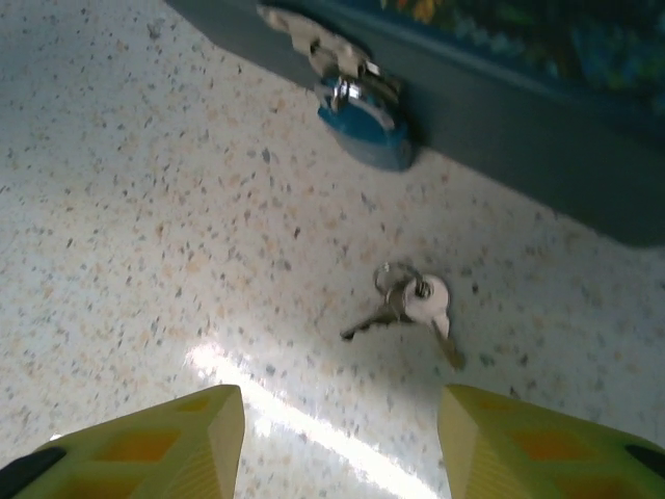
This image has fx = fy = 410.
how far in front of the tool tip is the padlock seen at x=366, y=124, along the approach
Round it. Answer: The padlock seen at x=366, y=124: 4 cm.
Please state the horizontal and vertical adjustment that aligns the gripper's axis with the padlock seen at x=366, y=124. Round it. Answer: The gripper should go 1 cm to the right and 6 cm up.
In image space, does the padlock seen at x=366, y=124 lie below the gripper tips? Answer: No.
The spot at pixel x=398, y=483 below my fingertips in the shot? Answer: Yes.
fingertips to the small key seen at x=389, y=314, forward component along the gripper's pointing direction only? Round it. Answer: 4 cm.
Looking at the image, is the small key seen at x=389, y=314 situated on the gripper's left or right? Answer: I'm going with right.
